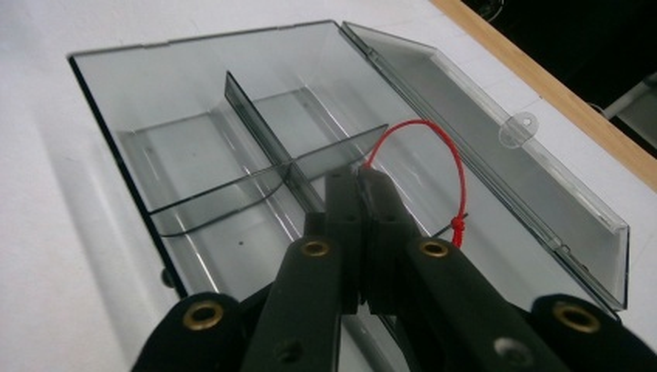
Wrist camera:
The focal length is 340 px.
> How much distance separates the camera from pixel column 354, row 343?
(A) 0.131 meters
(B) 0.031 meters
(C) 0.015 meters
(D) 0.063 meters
A
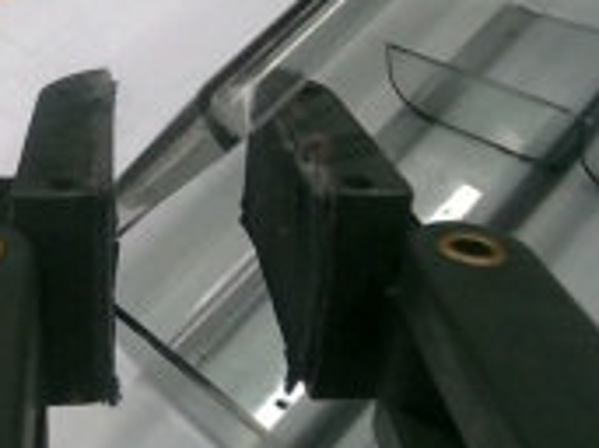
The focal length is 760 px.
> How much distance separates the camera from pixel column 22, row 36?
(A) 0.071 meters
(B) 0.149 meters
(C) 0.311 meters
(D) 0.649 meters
C
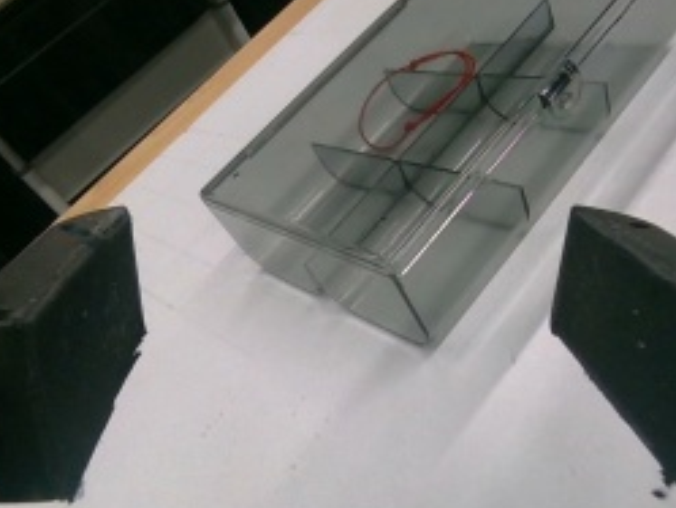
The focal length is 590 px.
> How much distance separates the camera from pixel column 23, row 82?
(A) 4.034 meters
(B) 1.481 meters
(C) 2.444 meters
B
